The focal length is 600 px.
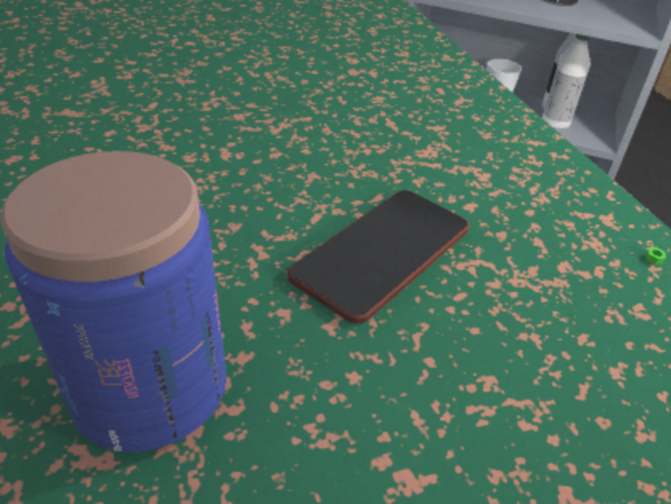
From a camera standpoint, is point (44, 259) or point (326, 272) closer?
point (44, 259)

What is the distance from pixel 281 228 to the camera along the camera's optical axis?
1.559ft

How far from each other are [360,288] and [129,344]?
0.602 feet

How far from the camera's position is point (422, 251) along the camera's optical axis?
0.449 metres

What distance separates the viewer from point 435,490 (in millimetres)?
315

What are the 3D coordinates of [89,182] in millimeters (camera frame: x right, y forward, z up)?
(-108, 274, 31)

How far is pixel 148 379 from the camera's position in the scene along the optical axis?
0.942 feet

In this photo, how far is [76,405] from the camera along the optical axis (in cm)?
30.4

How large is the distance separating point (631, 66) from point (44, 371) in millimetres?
1412

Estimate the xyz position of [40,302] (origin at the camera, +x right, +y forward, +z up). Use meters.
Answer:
(-0.120, 0.254, -0.021)

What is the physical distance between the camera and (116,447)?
319 millimetres

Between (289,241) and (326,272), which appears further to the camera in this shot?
(289,241)

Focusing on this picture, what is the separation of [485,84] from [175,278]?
1.784 feet

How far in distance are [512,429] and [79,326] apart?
0.239 m

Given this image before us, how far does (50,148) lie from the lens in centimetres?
54.5

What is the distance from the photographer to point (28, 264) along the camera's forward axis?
247 mm
